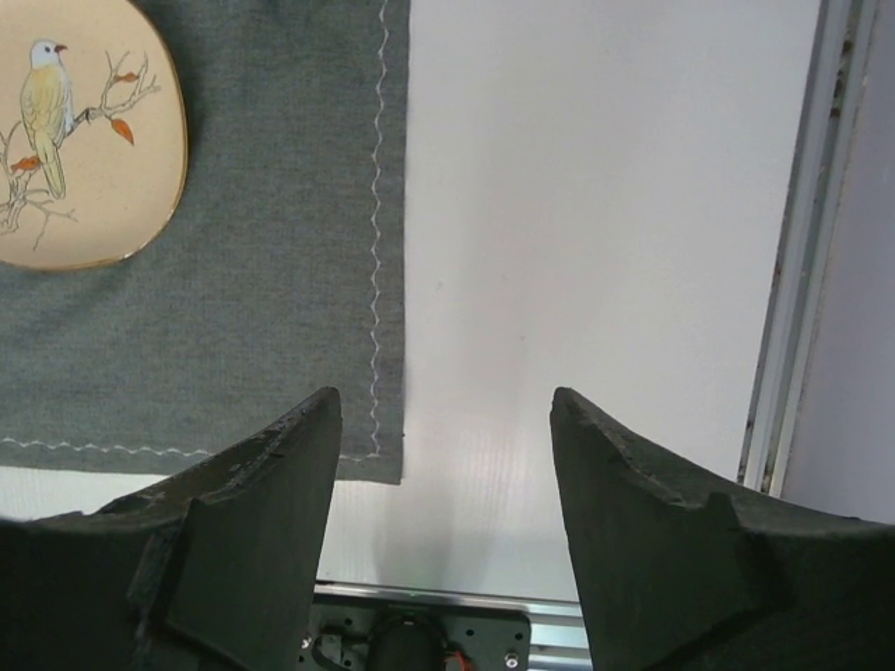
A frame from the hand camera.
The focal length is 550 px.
Q: lateral offset of the grey cloth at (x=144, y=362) from the gripper fingers in cm?
A: Left 23.7cm
Q: How far do the fingertips need to slide left or right to match up with the beige patterned plate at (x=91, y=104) in cm?
A: Left 24.9cm
Q: What advance is still needed to bring the fingertips level with the grey cloth in cm?
A: Around 17.0cm
Q: How far forward is the beige patterned plate, measured from the fingertips along where the gripper points in cm?
A: Around 28.5cm
